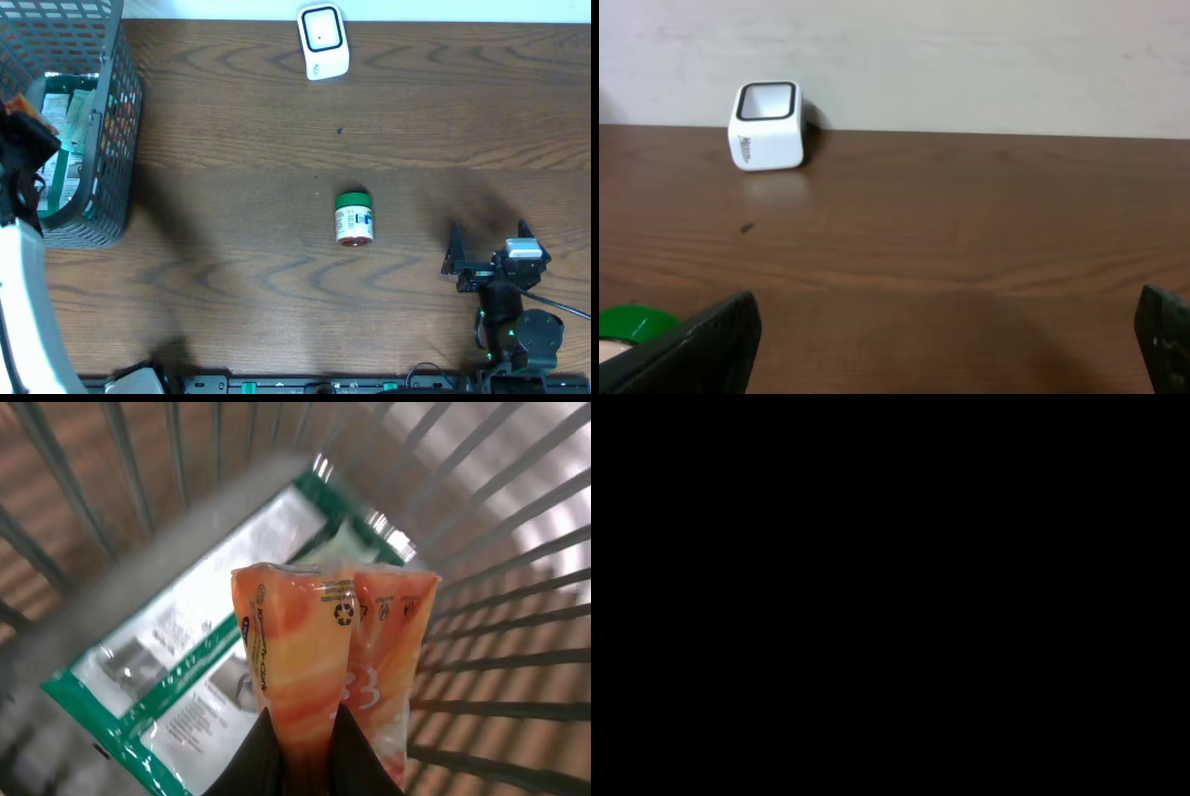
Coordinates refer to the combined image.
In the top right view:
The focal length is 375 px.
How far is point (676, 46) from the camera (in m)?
0.553
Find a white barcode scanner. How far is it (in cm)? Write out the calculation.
Pixel: (768, 127)
Edge pixels: (728, 125), (804, 125)
Apparent span = 804 − 728 = 76 px
Physical span ≈ 9.0 cm
Depth = focal length × physical span / apparent span = 375 × 9.0 / 76 = 44.4 cm
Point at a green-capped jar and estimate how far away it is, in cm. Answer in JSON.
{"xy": [616, 329], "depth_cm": 20.6}
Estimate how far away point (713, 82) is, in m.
0.579
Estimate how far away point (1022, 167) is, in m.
0.513
